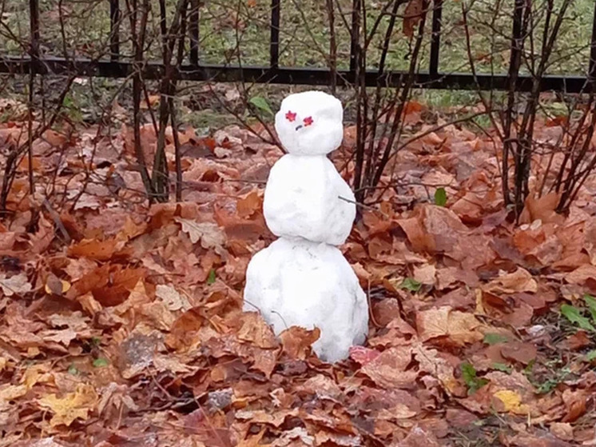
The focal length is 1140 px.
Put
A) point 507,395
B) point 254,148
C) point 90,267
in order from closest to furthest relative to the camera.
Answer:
point 507,395 → point 90,267 → point 254,148

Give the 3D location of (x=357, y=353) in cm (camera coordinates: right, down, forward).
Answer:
(15, 32, 281)

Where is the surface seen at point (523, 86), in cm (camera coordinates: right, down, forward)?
(93, -56, 469)

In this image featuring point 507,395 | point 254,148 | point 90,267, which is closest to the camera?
point 507,395

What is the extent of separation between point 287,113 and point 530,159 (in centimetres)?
116

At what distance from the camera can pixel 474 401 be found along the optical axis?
2686 millimetres

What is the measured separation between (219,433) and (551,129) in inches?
107

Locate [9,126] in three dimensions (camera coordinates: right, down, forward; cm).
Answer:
(-120, -40, 473)

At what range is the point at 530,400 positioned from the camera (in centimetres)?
271

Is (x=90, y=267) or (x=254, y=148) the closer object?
(x=90, y=267)

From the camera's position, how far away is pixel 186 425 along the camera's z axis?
8.40 feet

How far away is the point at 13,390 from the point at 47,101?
2230 mm

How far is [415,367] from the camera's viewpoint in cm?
280

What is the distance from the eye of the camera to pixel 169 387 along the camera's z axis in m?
2.71

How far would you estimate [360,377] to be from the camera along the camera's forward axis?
2758 mm

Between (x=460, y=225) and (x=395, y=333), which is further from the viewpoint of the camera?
(x=460, y=225)

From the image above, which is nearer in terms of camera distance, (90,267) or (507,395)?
(507,395)

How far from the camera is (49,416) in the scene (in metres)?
2.61

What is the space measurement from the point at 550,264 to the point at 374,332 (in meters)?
0.68

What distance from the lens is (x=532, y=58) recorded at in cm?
347

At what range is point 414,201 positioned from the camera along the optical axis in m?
3.91

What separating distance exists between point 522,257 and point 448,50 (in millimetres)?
2767

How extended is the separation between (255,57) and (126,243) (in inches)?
99.3
